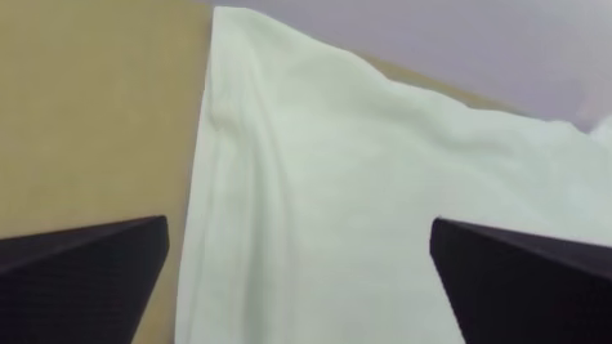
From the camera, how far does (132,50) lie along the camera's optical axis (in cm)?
31.4

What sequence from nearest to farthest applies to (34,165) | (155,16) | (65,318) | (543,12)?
1. (65,318)
2. (34,165)
3. (155,16)
4. (543,12)

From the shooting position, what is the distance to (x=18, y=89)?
0.26 m

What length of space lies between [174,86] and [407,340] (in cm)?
24.5

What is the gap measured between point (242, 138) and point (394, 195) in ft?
0.40

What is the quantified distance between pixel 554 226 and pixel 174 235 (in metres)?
0.34

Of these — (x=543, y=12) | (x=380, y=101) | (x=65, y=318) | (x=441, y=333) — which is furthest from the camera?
(x=543, y=12)

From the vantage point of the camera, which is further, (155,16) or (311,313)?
(155,16)

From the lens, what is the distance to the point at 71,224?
0.24 m

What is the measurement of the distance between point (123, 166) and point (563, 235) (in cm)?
39.5

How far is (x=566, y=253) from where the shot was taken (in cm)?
6.6

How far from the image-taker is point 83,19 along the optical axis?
0.31 meters

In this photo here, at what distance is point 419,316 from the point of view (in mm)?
296

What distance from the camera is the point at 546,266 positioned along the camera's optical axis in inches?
2.61

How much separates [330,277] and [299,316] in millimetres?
35

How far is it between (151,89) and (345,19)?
0.929ft

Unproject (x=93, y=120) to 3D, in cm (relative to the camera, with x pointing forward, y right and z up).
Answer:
(27.7, -14.5, 3.2)

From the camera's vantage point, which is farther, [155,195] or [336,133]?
[336,133]

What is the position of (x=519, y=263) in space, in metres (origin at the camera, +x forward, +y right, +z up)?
(0.074, 0.039, -0.018)

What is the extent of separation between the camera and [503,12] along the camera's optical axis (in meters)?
0.47

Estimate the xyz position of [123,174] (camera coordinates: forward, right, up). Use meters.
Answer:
(0.269, -0.117, -0.004)

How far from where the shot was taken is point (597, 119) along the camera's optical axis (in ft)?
2.00

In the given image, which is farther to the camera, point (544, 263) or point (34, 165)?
point (34, 165)
